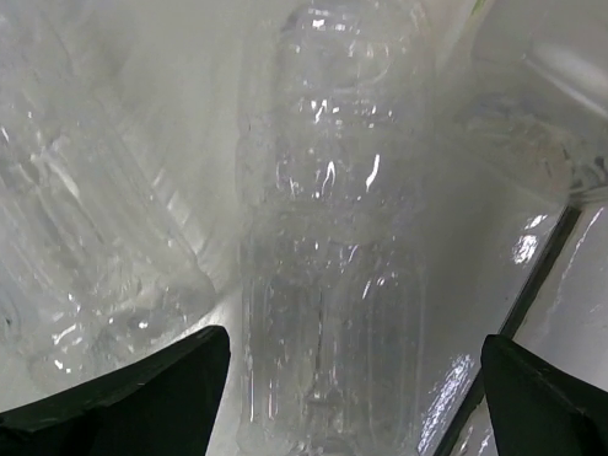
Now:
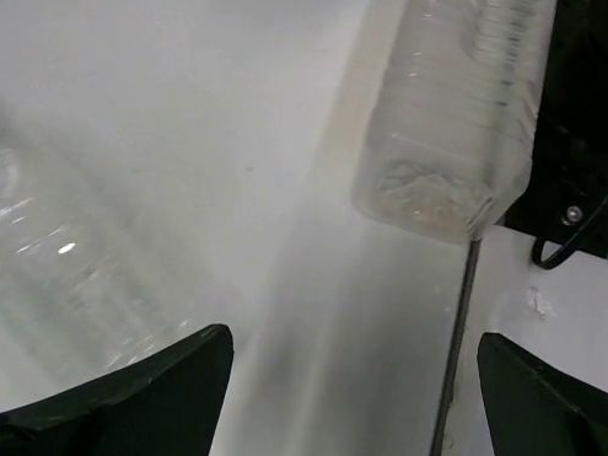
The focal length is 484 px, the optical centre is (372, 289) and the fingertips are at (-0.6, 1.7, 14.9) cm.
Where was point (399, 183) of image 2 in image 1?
[501, 116]
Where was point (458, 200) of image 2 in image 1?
[575, 158]
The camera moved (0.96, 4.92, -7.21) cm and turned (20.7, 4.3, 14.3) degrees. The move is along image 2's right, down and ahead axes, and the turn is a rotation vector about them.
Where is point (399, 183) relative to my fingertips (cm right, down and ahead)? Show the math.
In image 1: (501, 116)
Lens distortion: small
Corrected for the turn = (501, 116) rotated by (-20.7, -4.3, -14.3) degrees = (434, 278)
Parallax in y = 278 - 183 = 95 px
Pixels from centre = 278 - 289 = -11 px
Depth = (focal length * move down - pixels from centre * move ahead) / parallax = (484 * 4.92 - (-11) * (-7.21)) / 95 = (2381.28 - 79.31) / 95 = 2301.97 / 95 = 24.2 cm
Right of the camera = (x - centre x) * depth / focal length = (399 - 372) * 24.2 / 484 = 1.3 cm
Down from the camera = (y - centre y) * depth / focal length = (183 - 289) * 24.2 / 484 = -5.3 cm
From the fingertips = (right, down, depth) - fingertips = (1.3, -5.3, 24.2) - (-0.6, 1.7, 14.9) = (1.9, -7.0, 9.3) cm
Is that point where the fingertips would close? no
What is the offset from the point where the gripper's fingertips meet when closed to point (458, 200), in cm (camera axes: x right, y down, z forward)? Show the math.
In image 1: (575, 158)
Lens distortion: small
Corrected for the turn = (575, 158) rotated by (-20.7, -4.3, -14.3) degrees = (511, 297)
Parallax in y = 297 - 200 = 97 px
Pixels from centre = 297 - 289 = 8 px
Depth = (focal length * move down - pixels from centre * move ahead) / parallax = (484 * 4.92 - 8 * (-7.21)) / 97 = (2381.28 - (-57.68)) / 97 = 2438.96 / 97 = 25.1 cm
Right of the camera = (x - centre x) * depth / focal length = (458 - 372) * 25.1 / 484 = 4.5 cm
Down from the camera = (y - centre y) * depth / focal length = (200 - 289) * 25.1 / 484 = -4.6 cm
From the fingertips = (right, down, depth) - fingertips = (4.5, -4.6, 25.1) - (-0.6, 1.7, 14.9) = (5.1, -6.3, 10.2) cm
Is that point where the fingertips would close? no
